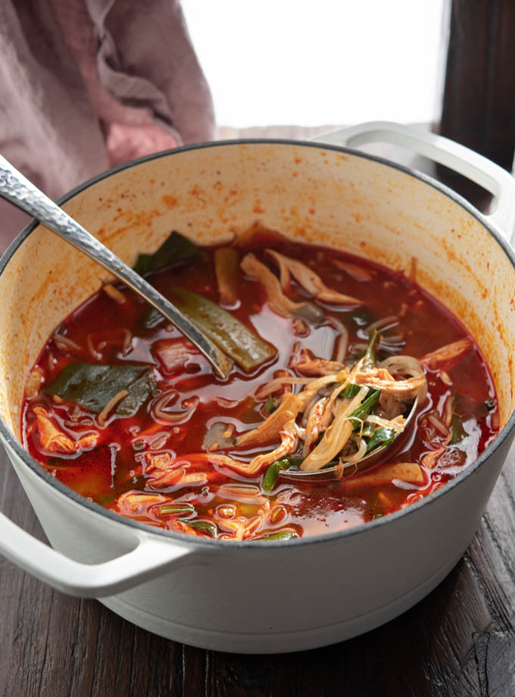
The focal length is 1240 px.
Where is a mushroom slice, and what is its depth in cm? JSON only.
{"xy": [310, 280], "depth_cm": 66.6}
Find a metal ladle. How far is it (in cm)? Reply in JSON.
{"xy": [350, 465], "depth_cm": 55.3}
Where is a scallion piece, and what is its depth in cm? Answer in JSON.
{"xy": [223, 329], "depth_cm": 64.0}
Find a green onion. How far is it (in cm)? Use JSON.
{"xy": [104, 386], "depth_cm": 61.1}
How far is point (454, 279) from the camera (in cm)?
64.7
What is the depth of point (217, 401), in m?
0.605
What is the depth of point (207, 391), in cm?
61.2
